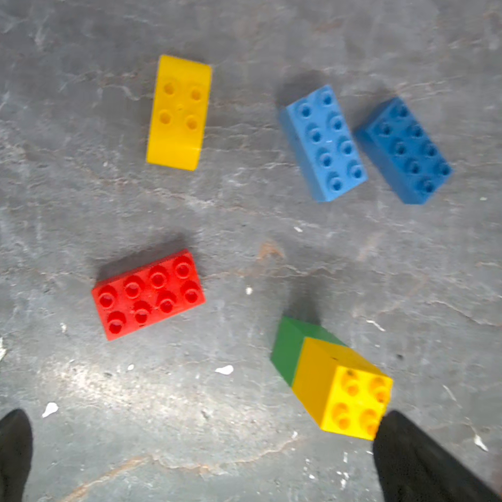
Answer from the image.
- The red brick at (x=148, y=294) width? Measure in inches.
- 1.3 inches.
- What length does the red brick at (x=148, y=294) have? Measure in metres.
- 0.063 metres.
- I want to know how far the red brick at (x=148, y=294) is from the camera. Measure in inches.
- 8.6 inches.
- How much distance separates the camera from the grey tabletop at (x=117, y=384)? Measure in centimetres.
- 23.7 centimetres.
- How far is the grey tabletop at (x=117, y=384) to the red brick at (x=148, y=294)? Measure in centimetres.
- 6.7 centimetres.
